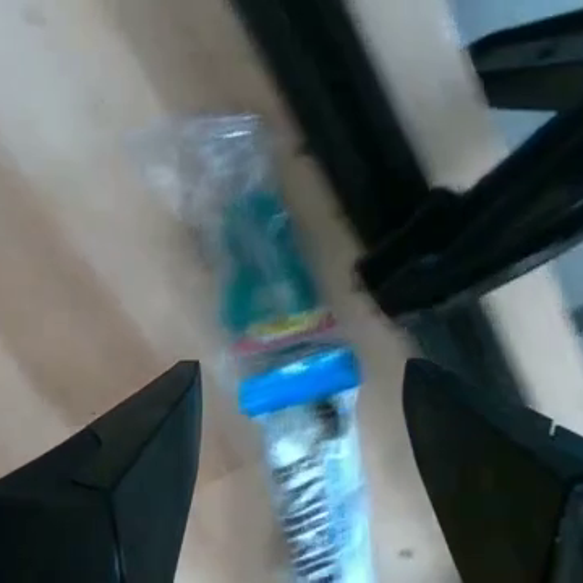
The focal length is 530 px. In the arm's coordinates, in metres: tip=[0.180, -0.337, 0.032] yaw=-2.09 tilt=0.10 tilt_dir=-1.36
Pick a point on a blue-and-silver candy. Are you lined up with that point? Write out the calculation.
Blue-and-silver candy: at (284, 381)
Spot straight below the gripper: (293, 328)
Offset right in the image ≈ -0.003 m
Offset up in the image ≈ -0.013 m
Image right, in the arm's axes = (cos(yaw), sin(yaw)) = (cos(-2.09), sin(-2.09)) = (-0.496, -0.868)
Image up, in the arm's axes = (-sin(yaw), cos(yaw)) = (0.868, -0.496)
Move = offset right × image right + offset up × image up = -0.003 × (-0.496, -0.868) + (-0.013) × (0.868, -0.496) = (-0.010, 0.009) m
Goal = tip + move = (0.180, -0.337) + (-0.010, 0.009) = (0.170, -0.328) m
Distance to move = √((-0.010)² + 0.009²) = 0.013 m
Lined up (within 0.02 m)? 0.013 < 0.02, so yes
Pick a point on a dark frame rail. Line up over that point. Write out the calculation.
Dark frame rail: at (382, 178)
Spot straight below the gripper: (293, 328)
Offset right in the image ≈ 0.017 m
Offset up in the image ≈ 0.040 m
Image right, in the arm's axes = (cos(yaw), sin(yaw)) = (cos(-2.09), sin(-2.09)) = (-0.496, -0.868)
Image up, in the arm's axes = (-sin(yaw), cos(yaw)) = (0.868, -0.496)
Move = offset right × image right + offset up × image up = 0.017 × (-0.496, -0.868) + 0.040 × (0.868, -0.496) = (0.026, -0.035) m
Goal = tip + move = (0.180, -0.337) + (0.026, -0.035) = (0.206, -0.372) m
Distance to move = √(0.026² + (-0.035)²) = 0.044 m
Lined up before the move (within 0.02 m)? 0.044 ≥ 0.02, so no
